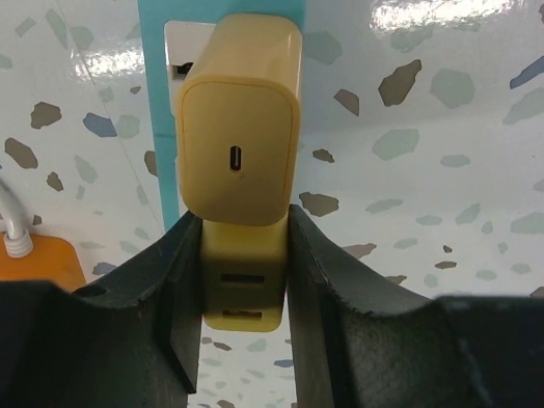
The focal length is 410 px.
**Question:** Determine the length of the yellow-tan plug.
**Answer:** Maybe 95 millimeters.

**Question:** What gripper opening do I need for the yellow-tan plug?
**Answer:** Close to 27 millimeters.

